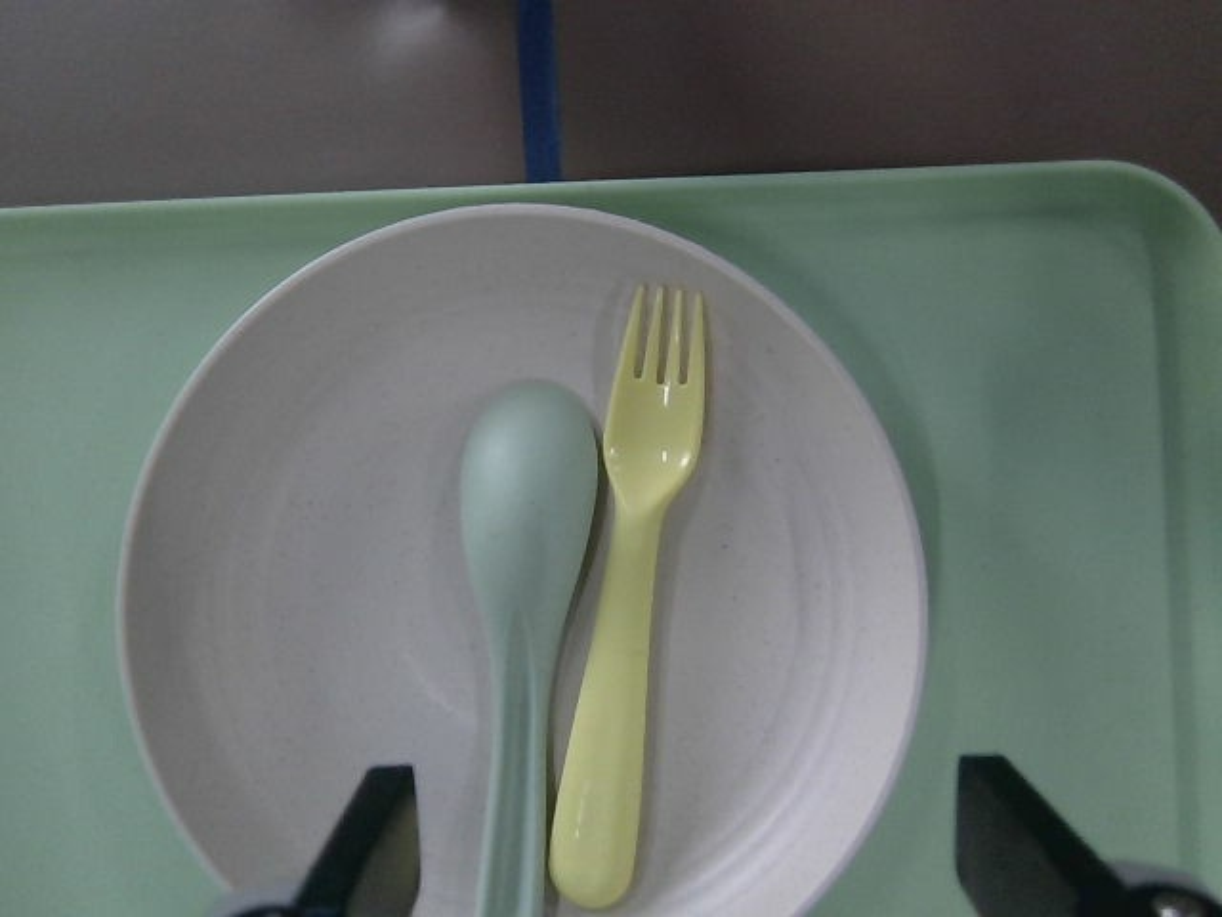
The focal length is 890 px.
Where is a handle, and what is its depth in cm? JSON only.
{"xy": [596, 822], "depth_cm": 22.8}
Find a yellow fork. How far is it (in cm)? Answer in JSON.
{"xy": [655, 411], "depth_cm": 23.7}
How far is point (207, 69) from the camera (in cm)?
25.5
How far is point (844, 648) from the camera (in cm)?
23.2
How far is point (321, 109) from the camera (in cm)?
25.3
